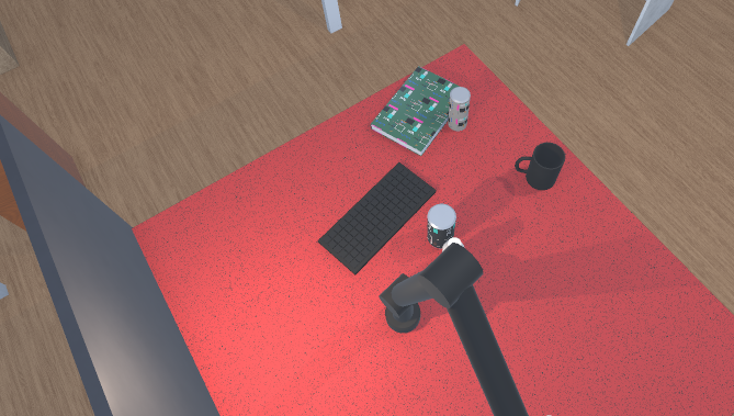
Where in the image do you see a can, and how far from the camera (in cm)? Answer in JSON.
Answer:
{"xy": [440, 224], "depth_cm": 121.6}

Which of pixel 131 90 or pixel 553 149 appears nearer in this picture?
pixel 553 149

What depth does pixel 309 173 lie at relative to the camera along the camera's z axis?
1450 mm

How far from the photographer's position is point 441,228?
3.984ft

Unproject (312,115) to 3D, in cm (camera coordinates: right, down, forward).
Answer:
(-23.8, -40.5, 237.3)

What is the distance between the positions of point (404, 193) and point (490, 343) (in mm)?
683

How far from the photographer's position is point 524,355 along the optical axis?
3.908ft

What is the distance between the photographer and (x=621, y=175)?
2.105m

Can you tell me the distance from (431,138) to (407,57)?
45.09 inches

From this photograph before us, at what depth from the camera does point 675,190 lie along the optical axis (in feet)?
6.736

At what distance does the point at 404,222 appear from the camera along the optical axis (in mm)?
1347

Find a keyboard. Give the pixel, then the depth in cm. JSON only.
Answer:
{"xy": [376, 217], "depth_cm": 135.9}

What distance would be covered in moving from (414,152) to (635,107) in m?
1.333

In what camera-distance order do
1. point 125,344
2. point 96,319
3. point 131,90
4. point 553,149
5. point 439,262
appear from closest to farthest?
1. point 439,262
2. point 96,319
3. point 125,344
4. point 553,149
5. point 131,90

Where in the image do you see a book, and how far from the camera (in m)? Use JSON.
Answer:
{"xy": [416, 111], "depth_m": 1.478}

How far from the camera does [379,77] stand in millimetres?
2434

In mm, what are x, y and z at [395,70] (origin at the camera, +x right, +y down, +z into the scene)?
(133, -629, 2443)

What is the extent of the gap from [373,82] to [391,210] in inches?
47.51

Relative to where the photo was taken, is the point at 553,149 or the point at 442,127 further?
the point at 442,127

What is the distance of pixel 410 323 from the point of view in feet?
3.980
